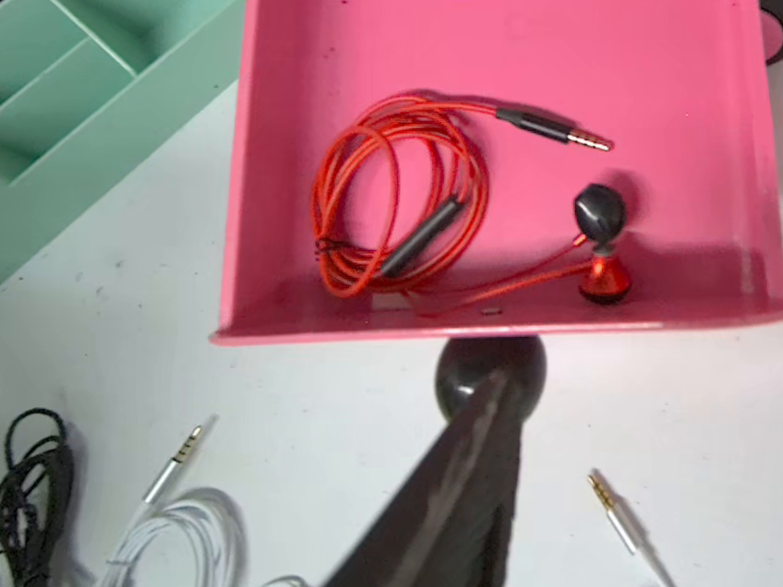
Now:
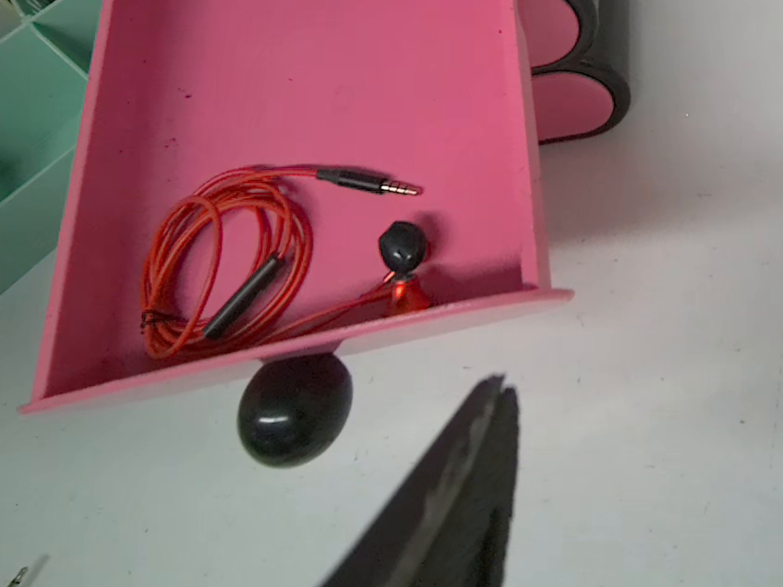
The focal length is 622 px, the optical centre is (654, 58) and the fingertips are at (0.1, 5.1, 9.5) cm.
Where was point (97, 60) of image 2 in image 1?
out of view
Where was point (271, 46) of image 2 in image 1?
out of view
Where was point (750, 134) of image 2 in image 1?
out of view
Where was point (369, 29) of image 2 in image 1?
out of view
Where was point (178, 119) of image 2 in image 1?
[336, 27]
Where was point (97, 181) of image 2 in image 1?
[263, 94]
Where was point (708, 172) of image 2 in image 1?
out of view
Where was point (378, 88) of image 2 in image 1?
[558, 17]
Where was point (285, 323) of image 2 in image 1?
[466, 275]
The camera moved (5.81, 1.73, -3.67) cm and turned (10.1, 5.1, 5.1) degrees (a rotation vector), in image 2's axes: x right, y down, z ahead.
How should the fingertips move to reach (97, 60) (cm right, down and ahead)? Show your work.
Match in image 1: out of view, so can't triangulate
Estimated depth: about 24.3 cm
Right of the camera = (x - centre x) * depth / focal length = (97 - 654) * 24.3 / 622 = -21.8 cm
Down from the camera = (y - centre y) * depth / focal length = (60 - 58) * 24.3 / 622 = 0.1 cm
Offset = (right, down, depth) - fingertips = (-21.8, 0.1, 24.3) - (0.1, 5.1, 9.5) = (-21.9, -5.0, 14.8) cm
If I closed now, would that point be between the fingertips? no
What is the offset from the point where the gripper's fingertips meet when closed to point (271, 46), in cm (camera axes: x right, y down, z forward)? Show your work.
Match in image 1: out of view, so can't triangulate
Estimated depth: about 26.2 cm
Right of the camera = (x - centre x) * depth / focal length = (271 - 654) * 26.2 / 622 = -16.1 cm
Down from the camera = (y - centre y) * depth / focal length = (46 - 58) * 26.2 / 622 = -0.5 cm
Offset = (right, down, depth) - fingertips = (-16.1, -0.5, 26.2) - (0.1, 5.1, 9.5) = (-16.2, -5.6, 16.7) cm
If I closed now, would that point be between the fingertips? no
